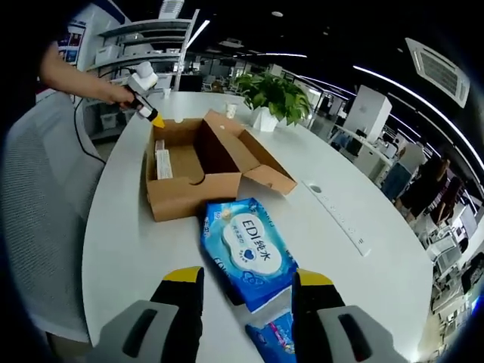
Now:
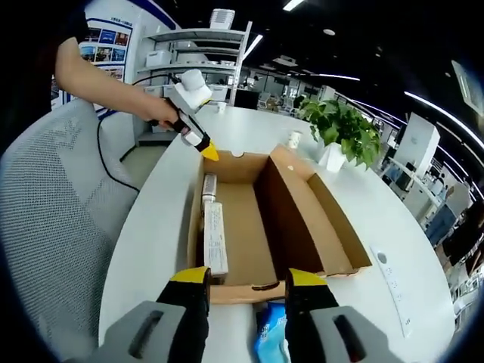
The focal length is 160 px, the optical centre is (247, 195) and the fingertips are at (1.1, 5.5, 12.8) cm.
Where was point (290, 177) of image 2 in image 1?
[222, 134]
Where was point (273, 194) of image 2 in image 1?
[209, 149]
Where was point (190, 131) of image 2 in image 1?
[143, 107]
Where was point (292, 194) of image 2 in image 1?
[223, 145]
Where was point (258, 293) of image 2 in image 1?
[195, 189]
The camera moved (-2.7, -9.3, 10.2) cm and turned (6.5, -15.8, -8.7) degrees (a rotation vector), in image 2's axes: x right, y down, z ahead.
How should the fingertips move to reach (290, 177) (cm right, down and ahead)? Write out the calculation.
Same point in image 1: (222, 134)
Lens distortion: too large to triangulate
Depth ≈ 34.1 cm
Right of the camera = (x - centre x) * depth / focal length = (290 - 247) * 34.1 / 160 = 9.2 cm
Down from the camera = (y - centre y) * depth / focal length = (177 - 195) * 34.1 / 160 = -3.8 cm
Offset = (right, down, depth) - fingertips = (9.2, -3.8, 34.1) - (1.1, 5.5, 12.8) = (8.1, -9.3, 21.3) cm
Between the fingers? no
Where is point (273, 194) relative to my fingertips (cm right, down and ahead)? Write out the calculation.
Same point in image 1: (209, 149)
Lens distortion: too large to triangulate
Depth ≈ 31.9 cm
Right of the camera = (x - centre x) * depth / focal length = (273 - 247) * 31.9 / 160 = 5.2 cm
Down from the camera = (y - centre y) * depth / focal length = (194 - 195) * 31.9 / 160 = -0.2 cm
Offset = (right, down, depth) - fingertips = (5.2, -0.2, 31.9) - (1.1, 5.5, 12.8) = (4.1, -5.7, 19.1) cm
Between the fingers? no
